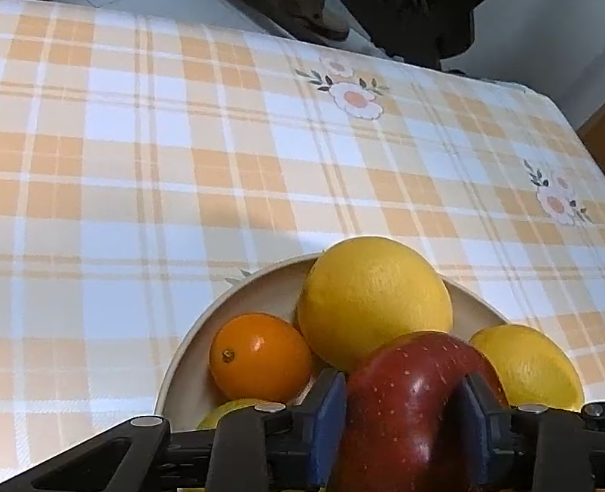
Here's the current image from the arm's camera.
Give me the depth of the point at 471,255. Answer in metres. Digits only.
0.317

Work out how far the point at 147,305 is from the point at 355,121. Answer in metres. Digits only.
0.188

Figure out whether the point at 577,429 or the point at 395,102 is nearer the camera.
point at 577,429

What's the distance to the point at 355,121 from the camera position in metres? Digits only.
0.347

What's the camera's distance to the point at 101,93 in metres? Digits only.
0.275

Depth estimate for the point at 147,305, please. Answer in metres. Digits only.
0.219

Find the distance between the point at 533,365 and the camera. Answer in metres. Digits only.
0.206

